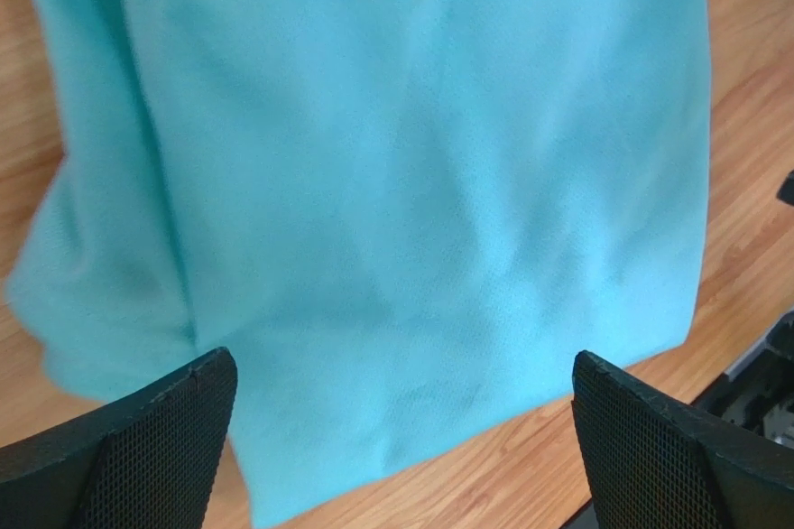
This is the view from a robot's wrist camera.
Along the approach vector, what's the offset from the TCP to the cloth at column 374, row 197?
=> The cloth at column 374, row 197: 6.1 cm.
